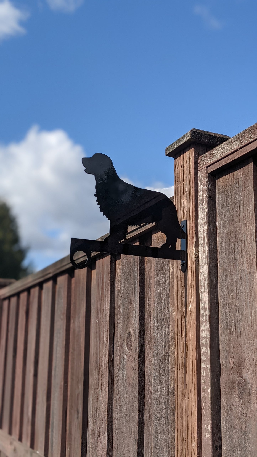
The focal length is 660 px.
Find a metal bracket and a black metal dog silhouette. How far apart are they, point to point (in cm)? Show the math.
Metal bracket: at (125, 250), depth ≈ 172.7 cm
Black metal dog silhouette: at (130, 203), depth ≈ 174.4 cm
Difference across the image ≈ 12.4 cm
Depth difference = 174.4 − 172.7 = 1.7 cm
Straight-line distance = √(difference across the image² + depth difference²) = √(12.4² + 1.7²) = 12.5 cm
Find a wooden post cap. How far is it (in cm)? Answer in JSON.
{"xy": [195, 139], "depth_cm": 174.1}
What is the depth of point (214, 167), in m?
1.661
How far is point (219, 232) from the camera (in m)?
1.638
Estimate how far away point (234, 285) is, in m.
1.564
